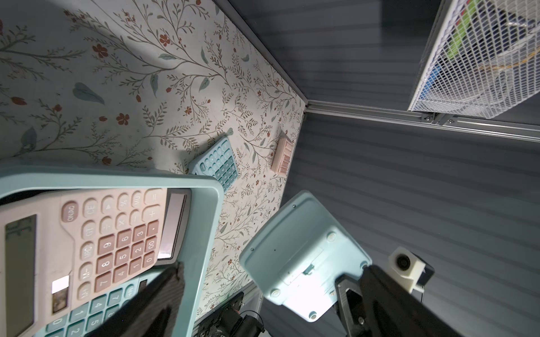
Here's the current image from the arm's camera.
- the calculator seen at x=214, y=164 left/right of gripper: Left
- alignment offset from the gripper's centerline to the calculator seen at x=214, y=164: Left: 4.7 inches, down: 3.6 inches
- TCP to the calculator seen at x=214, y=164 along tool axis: 12.1 inches
